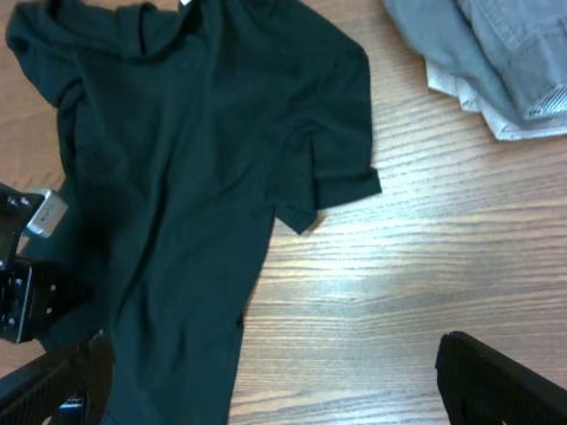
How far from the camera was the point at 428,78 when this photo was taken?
1.198ft

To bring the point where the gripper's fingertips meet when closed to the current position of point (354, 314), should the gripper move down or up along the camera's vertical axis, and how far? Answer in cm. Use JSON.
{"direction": "down", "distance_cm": 6.8}

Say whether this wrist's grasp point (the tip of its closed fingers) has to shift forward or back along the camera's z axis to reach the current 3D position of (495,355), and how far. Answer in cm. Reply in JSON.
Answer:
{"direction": "back", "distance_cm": 1.7}

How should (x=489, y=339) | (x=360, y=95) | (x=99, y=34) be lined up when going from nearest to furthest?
(x=489, y=339) → (x=360, y=95) → (x=99, y=34)

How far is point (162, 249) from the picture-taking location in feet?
1.437

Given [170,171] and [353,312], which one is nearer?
[353,312]

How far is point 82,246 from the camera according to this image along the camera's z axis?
1.512 ft

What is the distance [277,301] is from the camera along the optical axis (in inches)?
16.08

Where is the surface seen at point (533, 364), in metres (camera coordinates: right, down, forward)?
(0.219, 0.133, 0.339)

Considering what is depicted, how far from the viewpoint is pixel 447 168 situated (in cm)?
37.0

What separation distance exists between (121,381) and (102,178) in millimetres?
243

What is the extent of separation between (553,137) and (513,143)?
0.032m

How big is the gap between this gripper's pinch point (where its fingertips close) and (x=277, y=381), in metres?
0.339

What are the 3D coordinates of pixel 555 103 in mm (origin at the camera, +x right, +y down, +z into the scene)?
(188, -76, 267)

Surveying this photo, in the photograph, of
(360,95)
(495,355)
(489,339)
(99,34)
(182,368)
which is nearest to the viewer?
(495,355)

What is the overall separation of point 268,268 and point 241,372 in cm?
11.7

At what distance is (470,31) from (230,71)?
0.246 metres

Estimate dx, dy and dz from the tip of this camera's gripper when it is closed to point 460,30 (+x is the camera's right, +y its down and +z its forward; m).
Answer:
(0.140, -0.177, 0.205)

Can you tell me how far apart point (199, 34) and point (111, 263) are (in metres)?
0.292

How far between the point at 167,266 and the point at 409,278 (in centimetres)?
26.2

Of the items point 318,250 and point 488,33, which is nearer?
point 488,33

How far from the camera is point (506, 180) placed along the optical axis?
0.355 meters

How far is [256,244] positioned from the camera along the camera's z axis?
1.354ft

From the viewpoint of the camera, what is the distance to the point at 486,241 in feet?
1.169

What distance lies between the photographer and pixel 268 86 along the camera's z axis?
0.418 meters

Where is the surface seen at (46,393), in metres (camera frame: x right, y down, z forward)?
(-0.043, 0.033, 0.067)

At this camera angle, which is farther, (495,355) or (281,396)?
(281,396)
